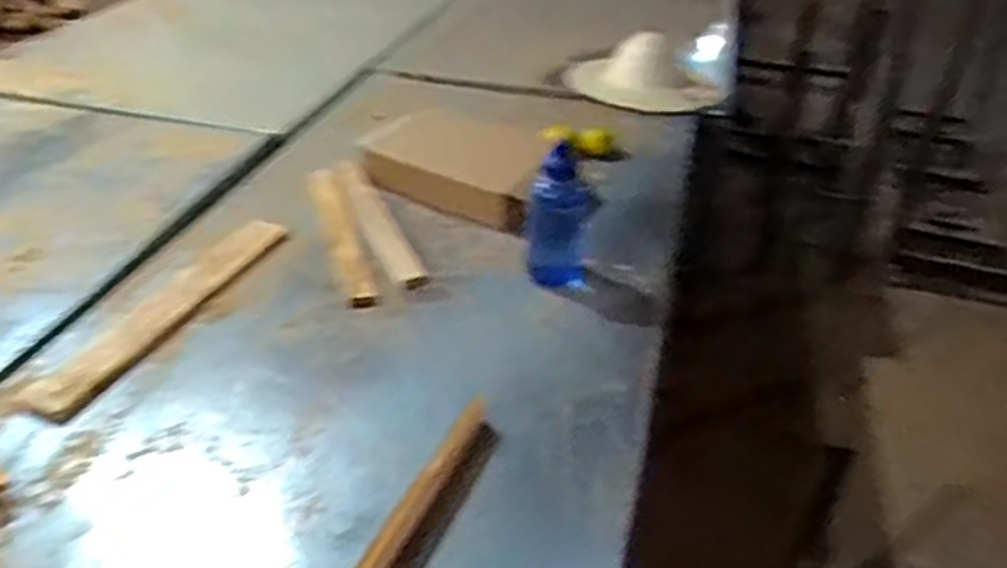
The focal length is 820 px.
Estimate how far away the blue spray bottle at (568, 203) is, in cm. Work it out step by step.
Edge pixels: (572, 133), (553, 288)
Real span ≈ 27.7 cm
Span in the image = √((572 - 553)² + (288 - 133)²) = 156 px
Depth = focal length × real span / span in the image = 820 × 27.7 / 156 = 145.6 cm
